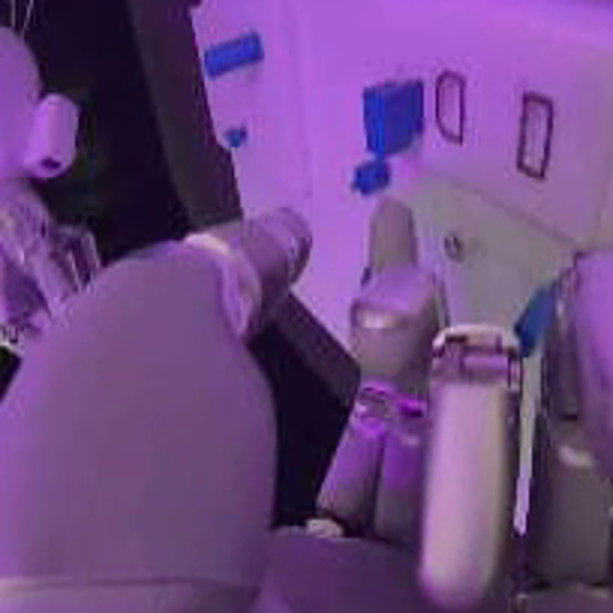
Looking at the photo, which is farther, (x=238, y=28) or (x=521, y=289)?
(x=238, y=28)

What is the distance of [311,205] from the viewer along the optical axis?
28.7 centimetres

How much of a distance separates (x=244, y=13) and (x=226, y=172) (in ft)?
0.625

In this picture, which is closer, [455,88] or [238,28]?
[455,88]

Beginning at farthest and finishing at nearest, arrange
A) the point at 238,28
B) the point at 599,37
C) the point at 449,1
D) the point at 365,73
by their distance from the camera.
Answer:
1. the point at 238,28
2. the point at 365,73
3. the point at 449,1
4. the point at 599,37

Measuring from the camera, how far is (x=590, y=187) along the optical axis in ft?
0.372

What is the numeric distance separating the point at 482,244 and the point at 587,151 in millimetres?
65

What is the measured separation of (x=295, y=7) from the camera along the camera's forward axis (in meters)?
0.211

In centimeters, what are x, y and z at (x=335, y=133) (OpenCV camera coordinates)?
(1.7, -8.1, 22.9)

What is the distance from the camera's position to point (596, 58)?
97mm

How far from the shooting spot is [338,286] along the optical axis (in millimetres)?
304

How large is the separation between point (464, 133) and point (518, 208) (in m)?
0.032

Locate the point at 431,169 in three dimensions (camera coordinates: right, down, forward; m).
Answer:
(0.057, -0.050, 0.176)

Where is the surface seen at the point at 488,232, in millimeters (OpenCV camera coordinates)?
(79, -25, 166)

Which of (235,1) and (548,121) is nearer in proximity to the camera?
(548,121)

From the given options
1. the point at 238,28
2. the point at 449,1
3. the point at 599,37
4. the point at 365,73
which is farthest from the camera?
the point at 238,28

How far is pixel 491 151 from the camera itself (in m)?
0.142

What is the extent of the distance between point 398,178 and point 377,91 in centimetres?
5.4

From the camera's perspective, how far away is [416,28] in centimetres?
15.0

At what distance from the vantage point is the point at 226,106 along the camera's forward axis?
329mm

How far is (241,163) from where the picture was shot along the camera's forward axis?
357mm

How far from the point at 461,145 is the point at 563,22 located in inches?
2.29

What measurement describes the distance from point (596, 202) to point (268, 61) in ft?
0.686
